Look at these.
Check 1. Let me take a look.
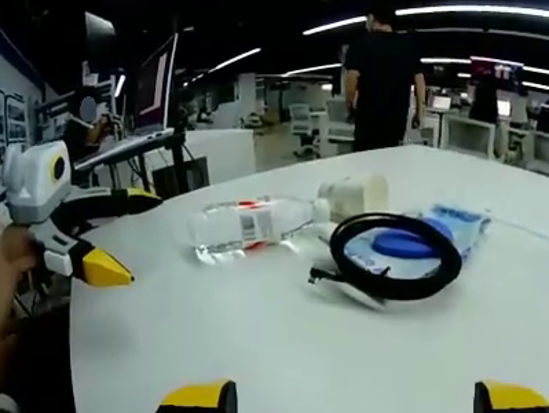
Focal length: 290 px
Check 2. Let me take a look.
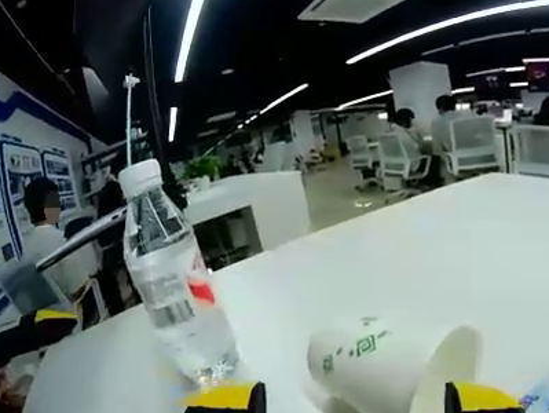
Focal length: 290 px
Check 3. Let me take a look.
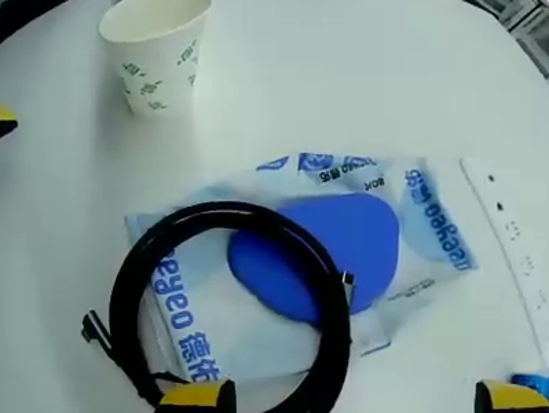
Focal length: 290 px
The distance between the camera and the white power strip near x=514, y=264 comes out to 21 centimeters.
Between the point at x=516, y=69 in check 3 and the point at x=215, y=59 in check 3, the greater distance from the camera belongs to the point at x=516, y=69 in check 3.
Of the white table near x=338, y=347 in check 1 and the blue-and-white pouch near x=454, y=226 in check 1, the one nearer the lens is the white table.
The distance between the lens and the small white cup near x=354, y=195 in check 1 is 37 centimeters.
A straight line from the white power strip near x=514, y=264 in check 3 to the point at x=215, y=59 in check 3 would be 35 centimeters long.
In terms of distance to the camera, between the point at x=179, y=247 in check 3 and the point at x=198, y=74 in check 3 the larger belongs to the point at x=198, y=74 in check 3.
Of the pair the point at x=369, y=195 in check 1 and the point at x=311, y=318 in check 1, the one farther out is the point at x=369, y=195 in check 1.
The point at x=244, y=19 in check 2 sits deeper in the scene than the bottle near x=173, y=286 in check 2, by 310 centimeters.
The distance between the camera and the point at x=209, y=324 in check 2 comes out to 20 centimeters.
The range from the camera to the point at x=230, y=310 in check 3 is 16 centimeters.
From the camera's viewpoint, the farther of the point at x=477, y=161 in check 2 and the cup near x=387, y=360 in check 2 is the point at x=477, y=161 in check 2.
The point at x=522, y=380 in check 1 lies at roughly 12 centimeters from the camera.
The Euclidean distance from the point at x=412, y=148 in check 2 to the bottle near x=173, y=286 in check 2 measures 360 centimeters.
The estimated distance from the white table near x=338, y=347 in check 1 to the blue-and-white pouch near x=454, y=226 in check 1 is 23 centimeters.
